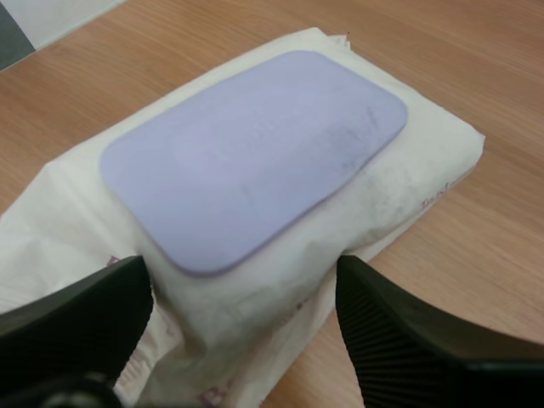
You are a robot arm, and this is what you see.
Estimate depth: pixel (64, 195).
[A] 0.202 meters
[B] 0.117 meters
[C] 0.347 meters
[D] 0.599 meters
B
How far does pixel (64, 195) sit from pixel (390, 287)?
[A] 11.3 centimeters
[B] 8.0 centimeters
A
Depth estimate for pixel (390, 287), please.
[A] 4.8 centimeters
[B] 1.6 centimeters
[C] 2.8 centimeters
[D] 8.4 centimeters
D
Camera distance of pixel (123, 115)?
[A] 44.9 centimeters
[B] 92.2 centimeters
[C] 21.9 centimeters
C
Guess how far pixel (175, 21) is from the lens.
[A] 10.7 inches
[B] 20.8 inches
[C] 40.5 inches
A
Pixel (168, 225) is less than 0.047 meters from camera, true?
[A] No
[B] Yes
A
